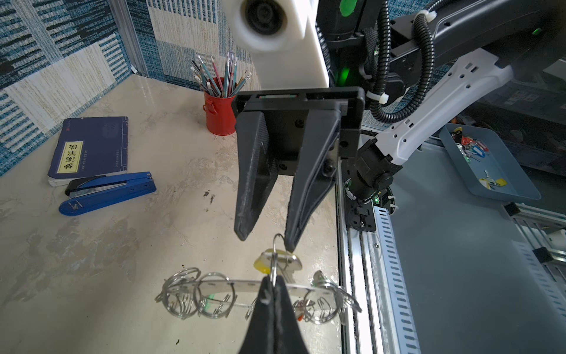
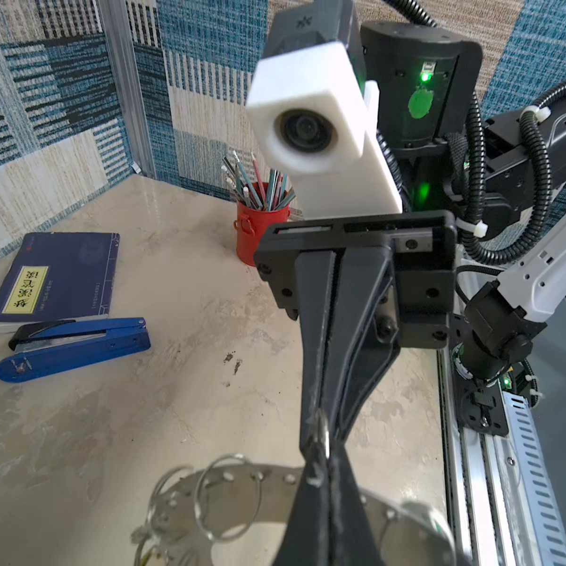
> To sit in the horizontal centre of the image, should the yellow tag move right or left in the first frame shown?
right
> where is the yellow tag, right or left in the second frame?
left
